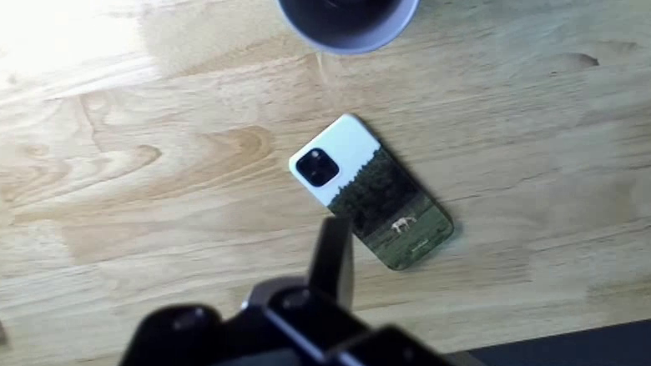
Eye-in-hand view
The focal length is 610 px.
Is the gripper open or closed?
It's too blurry and partly out of view to tell whether the gripper is open or closed.
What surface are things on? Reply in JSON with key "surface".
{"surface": "light wooden tabletop"}
Estimate the distance between the camera and the phone at 377,193. (Unit: mm)
About 532 mm
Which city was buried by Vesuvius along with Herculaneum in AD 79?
Pompeii
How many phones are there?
One phone
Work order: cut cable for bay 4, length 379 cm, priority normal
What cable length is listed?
379 cm
